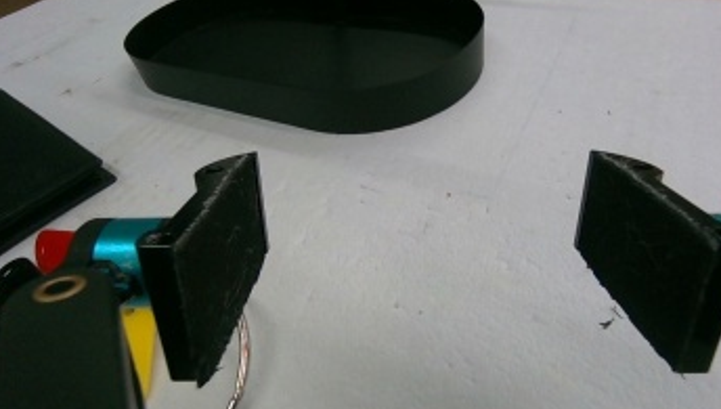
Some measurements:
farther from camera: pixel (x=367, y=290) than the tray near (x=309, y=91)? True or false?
false
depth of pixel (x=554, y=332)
Looks like 16.1cm.
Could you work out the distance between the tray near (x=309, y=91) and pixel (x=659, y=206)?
It comes to 21.1cm.
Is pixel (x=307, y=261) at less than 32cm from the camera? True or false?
true
